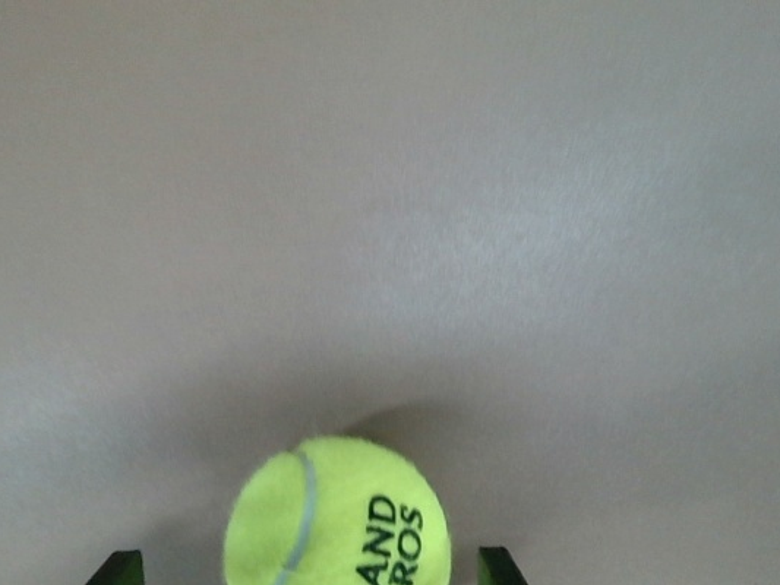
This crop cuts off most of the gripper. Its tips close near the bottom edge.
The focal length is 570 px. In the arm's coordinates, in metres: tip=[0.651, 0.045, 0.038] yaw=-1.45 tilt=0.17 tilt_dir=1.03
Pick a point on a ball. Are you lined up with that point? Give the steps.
Ball: at (337, 553)
Going straight down, the gripper lands at: (311, 559)
Gap right in the image ≈ 0.010 m
Gap up in the image ≈ 0.006 m
Image right, in the arm's axes = (cos(yaw), sin(yaw)) = (cos(-1.45), sin(-1.45)) = (0.121, -0.993)
Image up, in the arm's axes = (-sin(yaw), cos(yaw)) = (0.993, 0.121)
Move = gap right · image right + gap up · image up = 0.010 · (0.121, -0.993) + 0.006 · (0.993, 0.121) = (0.007, -0.009) m
Target = tip + move = (0.651, 0.045) + (0.007, -0.009) = (0.658, 0.036) m
Length of the move = √(0.007² + (-0.009)²) = 0.011 m
Lined up (within 0.02 m)? 0.011 < 0.02, so yes
